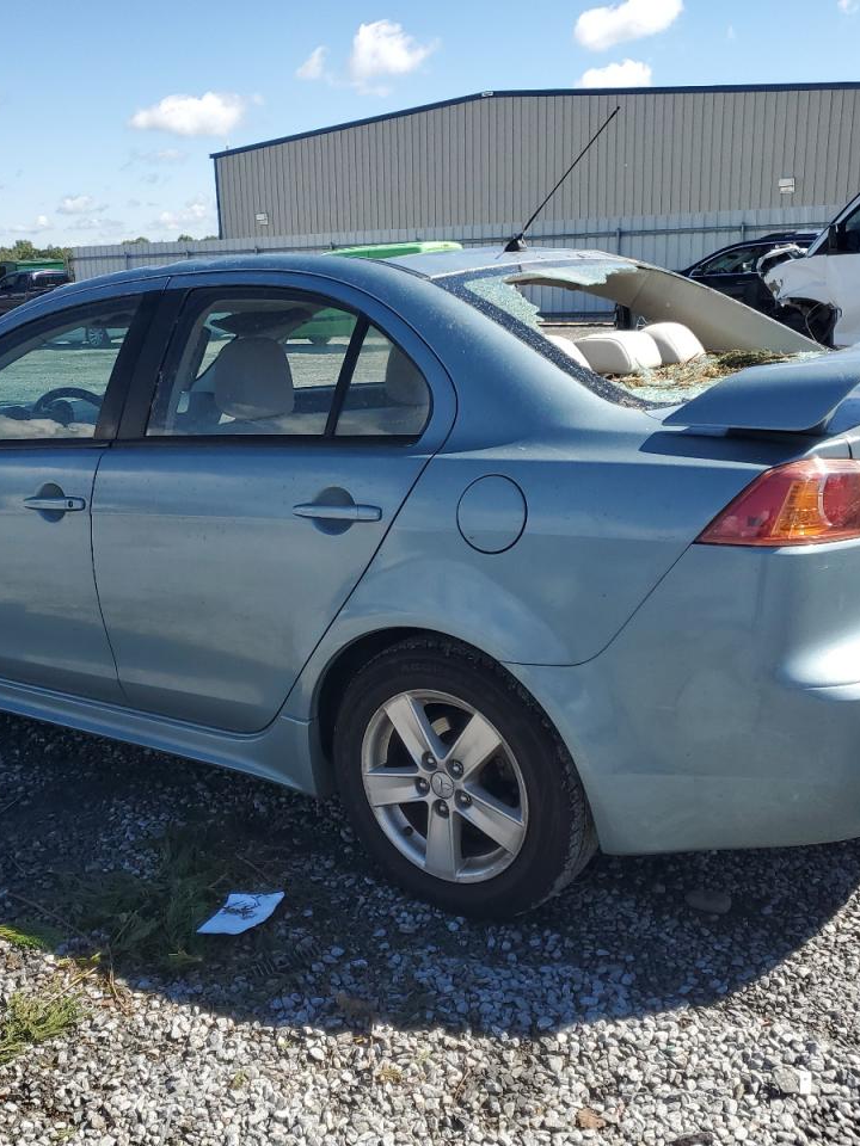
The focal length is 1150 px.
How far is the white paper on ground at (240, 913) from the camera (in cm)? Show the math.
Edges: (197, 933), (283, 892)
Physical size ≈ 25.0 cm
Size in pixels = sqrt((283 - 197)^2 + (933 - 892)^2) = 95 px
Distance = focal length * physical size / size in pixels = 1150 * 25.0 / 95 = 302.6 cm
